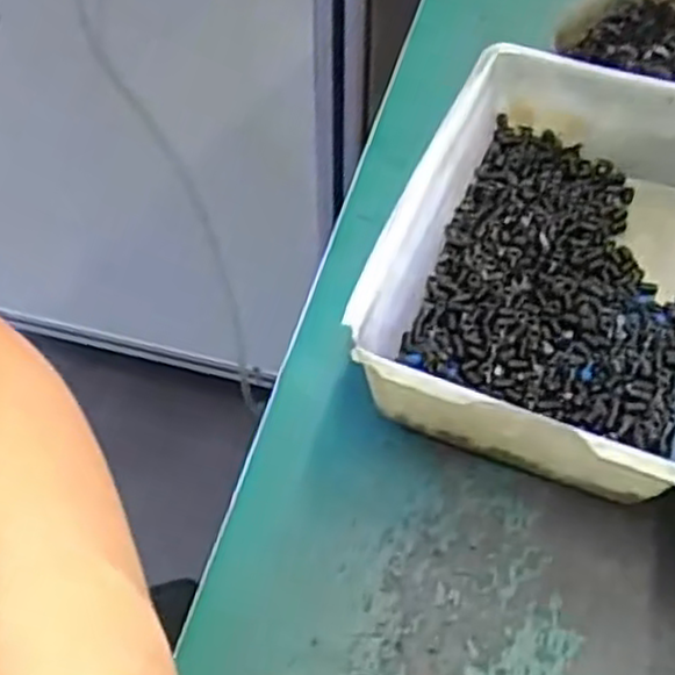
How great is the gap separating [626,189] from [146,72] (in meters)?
0.475

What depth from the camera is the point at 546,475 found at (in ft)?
1.065

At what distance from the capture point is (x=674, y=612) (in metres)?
0.297

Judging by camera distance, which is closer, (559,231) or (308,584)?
(308,584)

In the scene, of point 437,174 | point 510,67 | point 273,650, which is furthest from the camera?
point 510,67

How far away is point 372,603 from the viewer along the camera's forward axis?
30.3cm

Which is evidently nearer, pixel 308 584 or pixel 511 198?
pixel 308 584

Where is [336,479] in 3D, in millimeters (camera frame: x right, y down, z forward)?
(0, 55, 334)

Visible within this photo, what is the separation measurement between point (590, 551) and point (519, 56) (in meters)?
0.230

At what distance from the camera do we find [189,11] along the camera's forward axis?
2.313 feet

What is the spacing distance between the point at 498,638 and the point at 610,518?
6.4 centimetres

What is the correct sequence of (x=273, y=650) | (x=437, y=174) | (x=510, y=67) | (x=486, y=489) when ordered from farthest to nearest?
(x=510, y=67) > (x=437, y=174) > (x=486, y=489) > (x=273, y=650)

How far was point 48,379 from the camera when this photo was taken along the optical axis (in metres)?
0.306

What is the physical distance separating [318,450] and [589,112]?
20.7cm

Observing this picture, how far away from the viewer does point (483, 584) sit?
30.6 cm

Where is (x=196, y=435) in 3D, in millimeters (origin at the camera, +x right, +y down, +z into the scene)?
(-186, 130, 1148)

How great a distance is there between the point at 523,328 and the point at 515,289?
2.1 cm

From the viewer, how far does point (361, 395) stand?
35.5 cm

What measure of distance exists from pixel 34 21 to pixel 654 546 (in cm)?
67.4

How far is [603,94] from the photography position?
1.312 ft

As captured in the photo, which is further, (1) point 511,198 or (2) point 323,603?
(1) point 511,198

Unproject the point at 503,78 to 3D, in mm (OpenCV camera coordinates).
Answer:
(78, -121, 411)

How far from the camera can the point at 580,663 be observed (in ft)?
0.945
